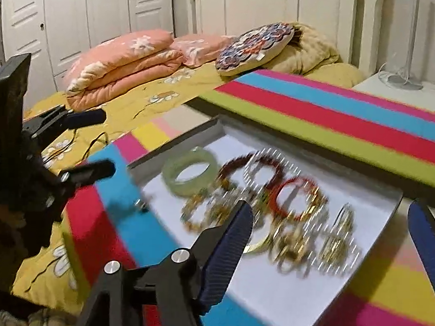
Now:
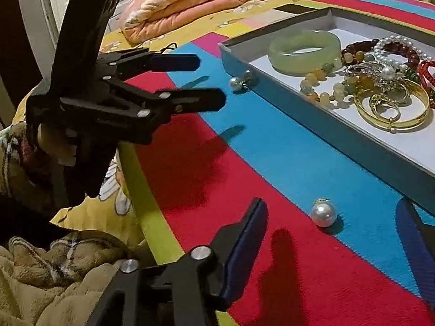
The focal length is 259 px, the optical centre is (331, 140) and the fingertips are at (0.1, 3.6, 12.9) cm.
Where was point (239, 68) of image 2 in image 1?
[138, 193]
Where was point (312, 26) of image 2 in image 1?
[203, 137]
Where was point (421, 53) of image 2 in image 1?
[287, 166]
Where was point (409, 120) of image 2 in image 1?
[256, 245]
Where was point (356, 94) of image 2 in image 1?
[218, 221]
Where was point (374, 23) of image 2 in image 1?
[254, 133]
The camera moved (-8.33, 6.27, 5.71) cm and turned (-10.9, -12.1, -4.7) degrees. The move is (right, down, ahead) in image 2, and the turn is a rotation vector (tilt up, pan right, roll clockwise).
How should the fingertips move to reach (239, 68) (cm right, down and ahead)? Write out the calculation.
Match in image 1: (138, 193)
Lens distortion: too large to triangulate
Depth by eye ≈ 22.4 cm
Right of the camera ≈ -8.6 cm
Down from the camera ≈ -6.7 cm
Offset = (right, down, depth) - fingertips = (-8.6, -6.7, 22.4) - (0.1, 3.6, 12.9) = (-8.7, -10.3, 9.5) cm
Would closing now pinch that exact spot? no
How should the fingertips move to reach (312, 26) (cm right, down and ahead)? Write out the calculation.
Match in image 1: (203, 137)
Lens distortion: too large to triangulate
Depth by eye ≈ 31.2 cm
Right of the camera ≈ -2.5 cm
Down from the camera ≈ -14.8 cm
Offset = (right, down, depth) - fingertips = (-2.5, -14.8, 31.2) - (0.1, 3.6, 12.9) = (-2.6, -18.4, 18.3) cm
Would closing now pinch that exact spot? no
